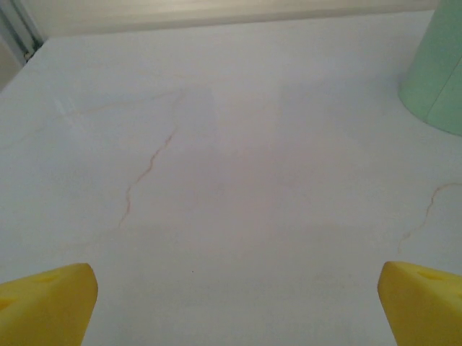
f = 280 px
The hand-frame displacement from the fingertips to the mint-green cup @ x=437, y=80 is 15.8 centimeters right, 4.2 centimeters up and 16.1 centimeters forward.
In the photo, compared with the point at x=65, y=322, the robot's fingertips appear higher.
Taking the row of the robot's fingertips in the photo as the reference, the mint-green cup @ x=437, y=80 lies above it.
